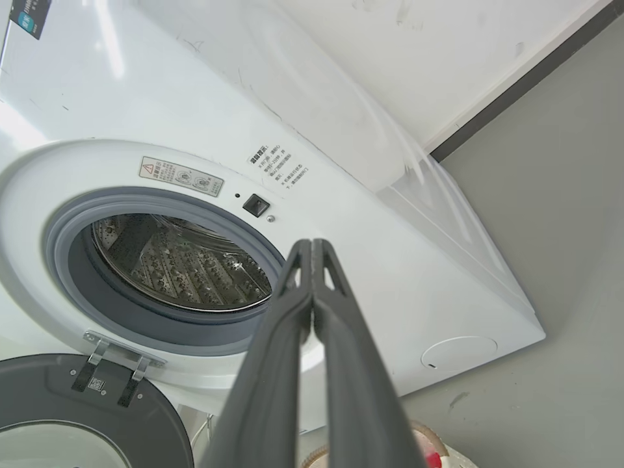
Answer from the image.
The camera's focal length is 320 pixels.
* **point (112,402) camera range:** 0.507 meters.
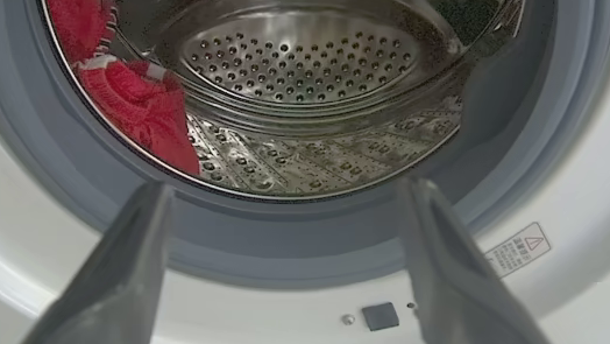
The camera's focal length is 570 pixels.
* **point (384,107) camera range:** 0.730 meters.
